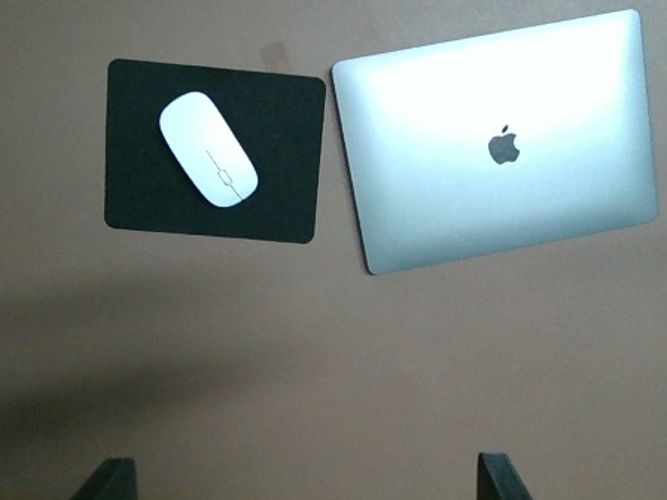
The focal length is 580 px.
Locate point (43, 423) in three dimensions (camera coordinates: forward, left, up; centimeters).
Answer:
(60.5, 30.2, -18.1)

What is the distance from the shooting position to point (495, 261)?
1.933ft

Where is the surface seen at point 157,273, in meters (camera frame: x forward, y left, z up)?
(0.582, 0.176, -0.023)

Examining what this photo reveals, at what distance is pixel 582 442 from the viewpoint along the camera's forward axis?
62.7cm

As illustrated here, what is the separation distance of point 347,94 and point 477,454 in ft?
1.333

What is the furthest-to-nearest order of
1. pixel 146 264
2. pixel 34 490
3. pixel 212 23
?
pixel 34 490, pixel 146 264, pixel 212 23

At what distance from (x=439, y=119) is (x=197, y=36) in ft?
0.798

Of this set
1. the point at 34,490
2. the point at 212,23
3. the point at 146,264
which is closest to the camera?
the point at 212,23

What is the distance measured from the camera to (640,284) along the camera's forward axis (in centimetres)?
59.8

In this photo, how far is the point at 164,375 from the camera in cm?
60.0

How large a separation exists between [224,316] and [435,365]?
0.226 m

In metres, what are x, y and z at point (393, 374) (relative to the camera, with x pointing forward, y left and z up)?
(0.607, -0.064, -0.131)

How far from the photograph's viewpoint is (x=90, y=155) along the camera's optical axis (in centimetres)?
56.0

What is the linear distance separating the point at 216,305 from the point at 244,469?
0.602 ft

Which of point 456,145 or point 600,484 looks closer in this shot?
point 456,145

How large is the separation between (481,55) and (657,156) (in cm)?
21.0

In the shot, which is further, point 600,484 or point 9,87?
point 600,484

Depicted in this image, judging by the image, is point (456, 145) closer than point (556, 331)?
Yes

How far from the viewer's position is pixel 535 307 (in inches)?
23.57

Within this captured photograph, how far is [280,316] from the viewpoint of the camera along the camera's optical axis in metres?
0.593

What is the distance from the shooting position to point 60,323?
1.927 feet

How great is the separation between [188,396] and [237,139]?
0.887ft

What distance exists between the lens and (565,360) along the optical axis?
0.610 metres
